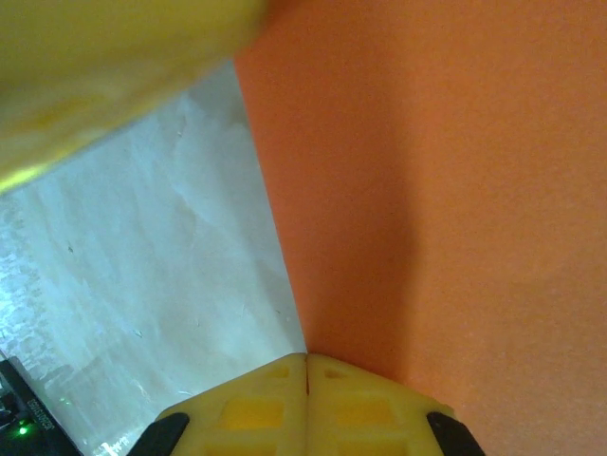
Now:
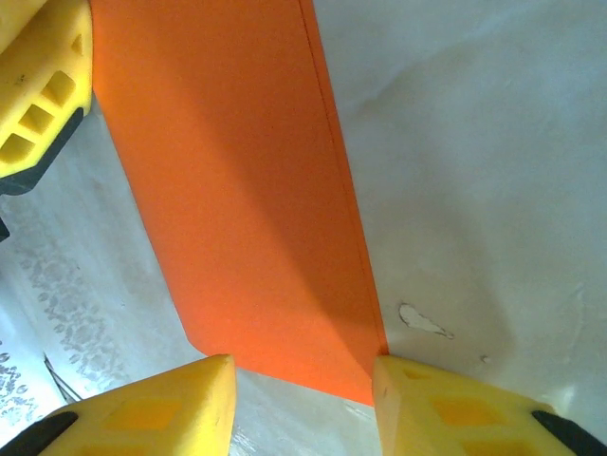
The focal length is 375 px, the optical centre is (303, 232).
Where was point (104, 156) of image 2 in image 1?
[236, 196]
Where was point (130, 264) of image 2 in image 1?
[189, 319]
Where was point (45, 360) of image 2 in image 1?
out of view
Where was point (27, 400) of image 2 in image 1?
out of view
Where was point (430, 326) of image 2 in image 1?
moved
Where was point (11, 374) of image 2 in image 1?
out of view
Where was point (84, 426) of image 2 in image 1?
on the gripper
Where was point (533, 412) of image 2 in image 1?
on the gripper
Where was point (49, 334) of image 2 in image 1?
out of view
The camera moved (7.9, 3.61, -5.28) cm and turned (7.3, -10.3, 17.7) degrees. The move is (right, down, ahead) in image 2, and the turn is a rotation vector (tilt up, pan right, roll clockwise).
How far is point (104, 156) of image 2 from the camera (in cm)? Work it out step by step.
Match in image 1: (236, 196)
Lens distortion: small
Corrected for the turn = (236, 196) rotated by (-7.3, 10.3, -17.7) degrees = (303, 255)
Disparity in x = 303 − 104 = 199 px
Pixels from centre = 303 − 303 = 0 px
Depth = (focal length × move right − pixels from centre × move ahead) ÷ disparity = (375 × 7.9 − 0 × (-5.28)) ÷ 199 = (2962.5 − 0) ÷ 199 = 2962.5 ÷ 199 = 14.9 cm
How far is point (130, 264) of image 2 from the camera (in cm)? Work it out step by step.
Match in image 1: (189, 319)
Lens distortion: small
Corrected for the turn = (189, 319) rotated by (-7.3, 10.3, -17.7) degrees = (294, 388)
Disparity in x = 294 − 130 = 164 px
Pixels from centre = 294 − 303 = -9 px
Depth = (focal length × move right − pixels from centre × move ahead) ÷ disparity = (375 × 7.9 − (-9) × (-5.28)) ÷ 164 = (2962.5 − 47.52) ÷ 164 = 2914.98 ÷ 164 = 17.8 cm
